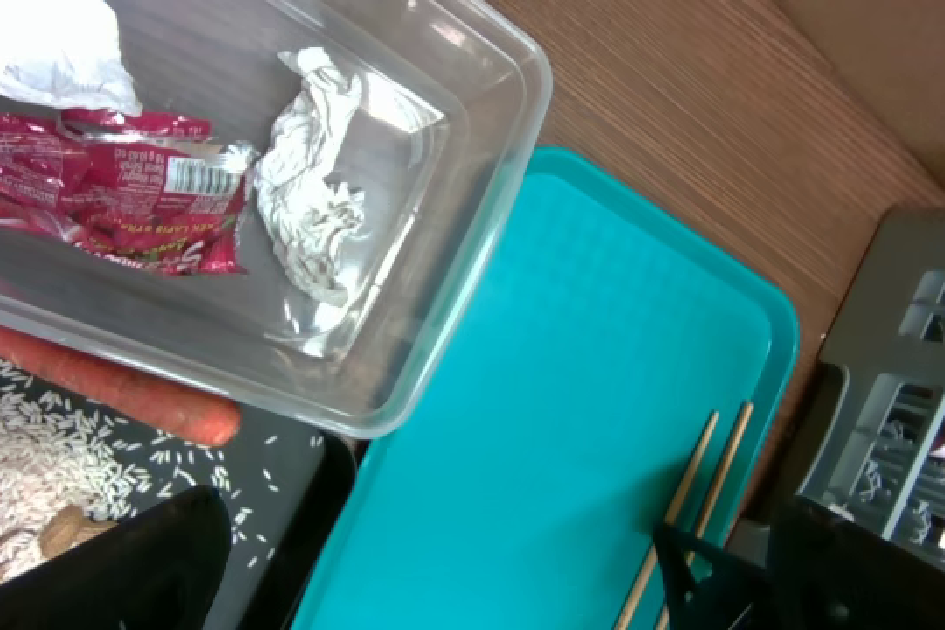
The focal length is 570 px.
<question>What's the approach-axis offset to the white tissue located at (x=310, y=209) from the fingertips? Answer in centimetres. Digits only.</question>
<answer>20.7</answer>
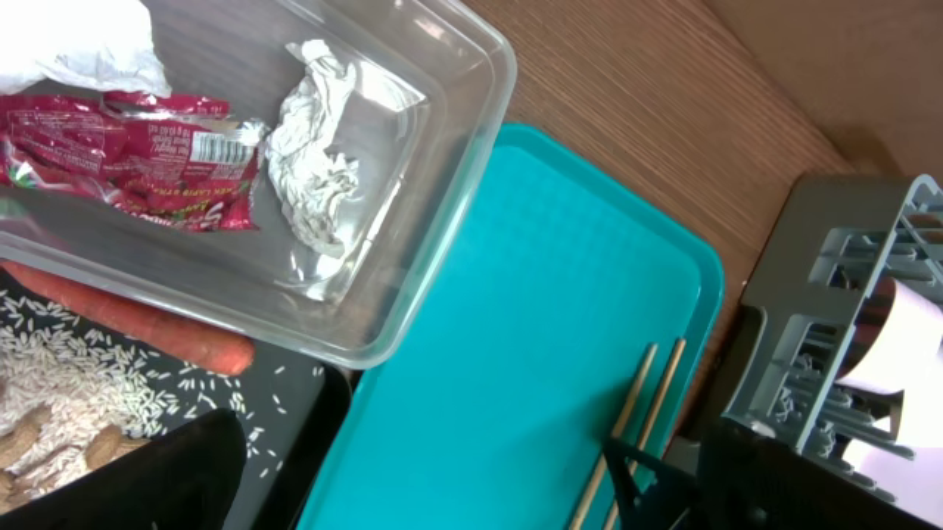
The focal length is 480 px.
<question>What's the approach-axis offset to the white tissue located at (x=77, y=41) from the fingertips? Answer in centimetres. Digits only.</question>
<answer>18.8</answer>
